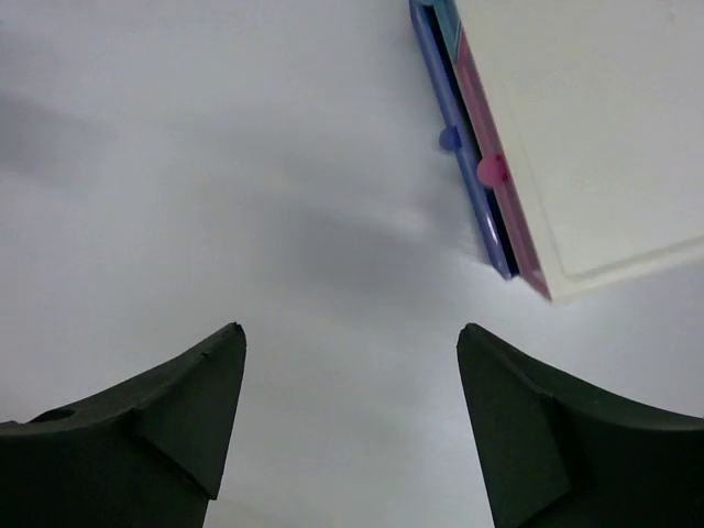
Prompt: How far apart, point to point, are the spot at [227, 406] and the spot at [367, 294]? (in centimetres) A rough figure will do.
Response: Somewhere around 28 cm.

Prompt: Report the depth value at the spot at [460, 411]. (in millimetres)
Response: The camera is 399 mm from the spot at [460, 411].

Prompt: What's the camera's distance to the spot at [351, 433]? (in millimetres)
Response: 420 mm or so.

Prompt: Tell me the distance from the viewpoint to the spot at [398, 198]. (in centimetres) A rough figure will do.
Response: I'd estimate 38 cm.

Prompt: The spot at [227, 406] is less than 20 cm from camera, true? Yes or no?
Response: Yes

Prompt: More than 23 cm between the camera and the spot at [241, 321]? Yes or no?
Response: Yes

